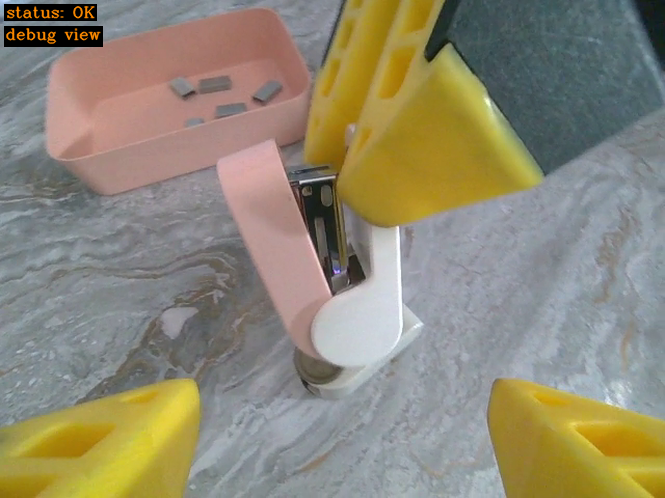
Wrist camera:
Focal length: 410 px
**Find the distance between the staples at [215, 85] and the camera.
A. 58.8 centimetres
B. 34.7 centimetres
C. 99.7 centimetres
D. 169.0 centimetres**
B.

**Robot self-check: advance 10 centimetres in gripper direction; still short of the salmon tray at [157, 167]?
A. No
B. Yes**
B.

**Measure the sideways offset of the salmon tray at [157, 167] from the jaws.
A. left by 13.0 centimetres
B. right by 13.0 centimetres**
A.

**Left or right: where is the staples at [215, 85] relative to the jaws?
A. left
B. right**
A.

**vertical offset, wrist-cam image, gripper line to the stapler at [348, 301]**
Up by 1.4 centimetres

